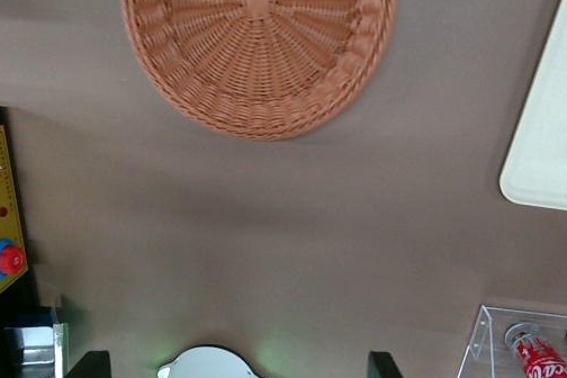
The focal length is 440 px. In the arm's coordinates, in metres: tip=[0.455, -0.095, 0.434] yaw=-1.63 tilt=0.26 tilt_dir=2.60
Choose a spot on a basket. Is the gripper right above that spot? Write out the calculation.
Basket: pixel (261, 37)
Where the gripper would land: (303, 130)
Gap right in the picture ≈ -0.052 m
Gap up in the picture ≈ 0.112 m
Picture right, in the arm's axes = (cos(yaw), sin(yaw)) = (cos(-1.63), sin(-1.63)) = (-0.059, -0.998)
Picture up, in the arm's axes = (-sin(yaw), cos(yaw)) = (0.998, -0.059)
Move = gap right * picture right + gap up * picture up = -0.052 * (-0.059, -0.998) + 0.112 * (0.998, -0.059) = (0.115, 0.045) m
Goal = tip + move = (0.455, -0.095) + (0.115, 0.045) = (0.570, -0.050) m
Distance to move = sqrt(0.115^2 + 0.045^2) = 0.123 m
Lined up (within 0.02 m)? 0.123 >= 0.02, so no
